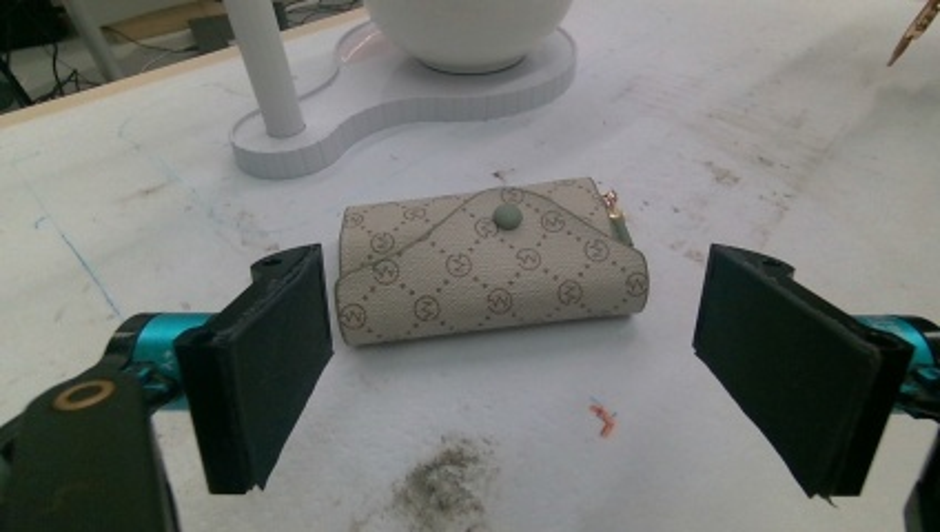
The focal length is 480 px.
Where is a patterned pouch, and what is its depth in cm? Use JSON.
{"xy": [486, 260], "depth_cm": 16.3}
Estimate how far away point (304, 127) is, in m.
0.26
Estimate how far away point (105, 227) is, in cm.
21.9
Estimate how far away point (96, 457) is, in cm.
5.2
